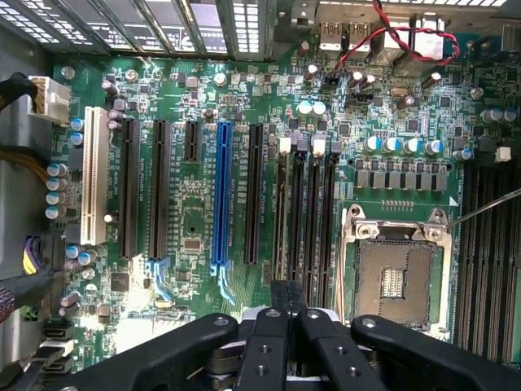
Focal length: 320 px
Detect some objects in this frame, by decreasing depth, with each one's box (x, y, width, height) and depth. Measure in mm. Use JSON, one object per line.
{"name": "green motherboard", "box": [54, 50, 465, 320], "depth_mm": 206}
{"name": "white plastic connector", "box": [40, 340, 34, 17], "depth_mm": 206}
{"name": "white plastic connector", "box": [279, 138, 12, 16], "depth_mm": 196}
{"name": "white plastic connector", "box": [81, 107, 29, 138], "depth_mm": 193}
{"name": "white plastic connector", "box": [495, 147, 16, 16], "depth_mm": 192}
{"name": "white plastic connector", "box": [28, 76, 43, 48], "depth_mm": 186}

